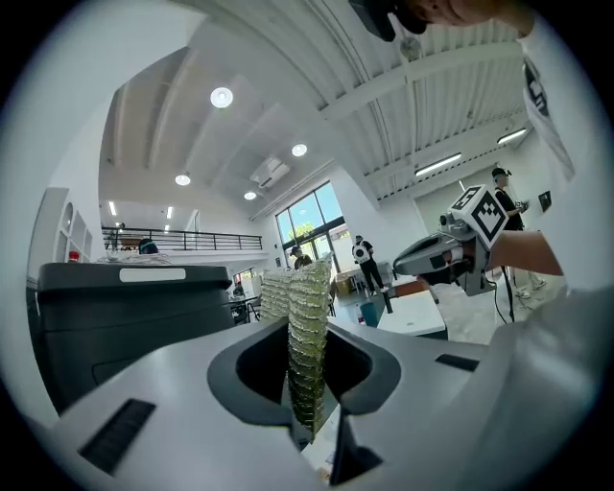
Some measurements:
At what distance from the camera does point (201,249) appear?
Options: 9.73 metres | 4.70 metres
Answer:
4.70 metres
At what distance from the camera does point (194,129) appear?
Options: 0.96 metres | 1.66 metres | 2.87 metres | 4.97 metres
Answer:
2.87 metres
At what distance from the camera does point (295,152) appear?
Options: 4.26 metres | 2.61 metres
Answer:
4.26 metres
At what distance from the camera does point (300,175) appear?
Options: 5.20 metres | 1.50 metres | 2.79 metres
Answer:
5.20 metres
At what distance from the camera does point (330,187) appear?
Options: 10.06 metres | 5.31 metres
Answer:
5.31 metres
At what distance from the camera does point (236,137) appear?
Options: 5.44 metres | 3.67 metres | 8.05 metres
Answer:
3.67 metres
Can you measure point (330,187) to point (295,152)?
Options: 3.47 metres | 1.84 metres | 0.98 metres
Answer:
1.84 metres
